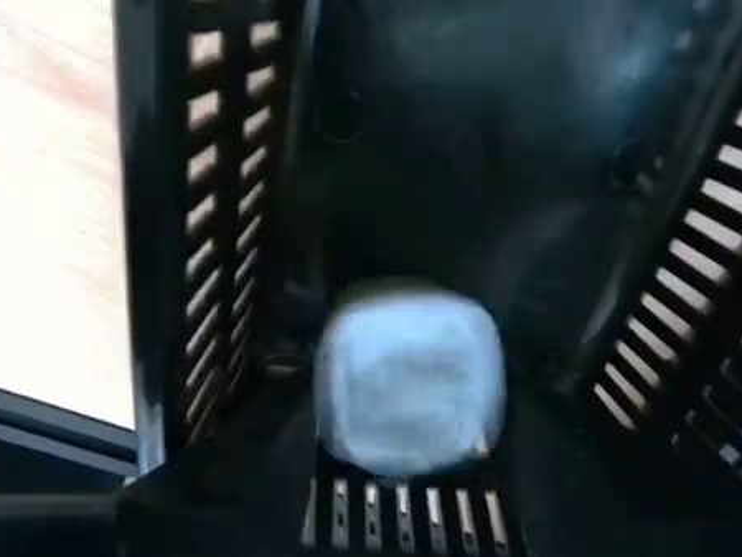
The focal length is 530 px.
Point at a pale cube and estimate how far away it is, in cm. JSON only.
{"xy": [411, 388], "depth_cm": 9.7}
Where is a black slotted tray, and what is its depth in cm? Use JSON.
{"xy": [218, 248], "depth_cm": 9.2}
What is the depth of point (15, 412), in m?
0.141
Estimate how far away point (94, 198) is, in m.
0.115
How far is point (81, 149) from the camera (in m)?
0.109
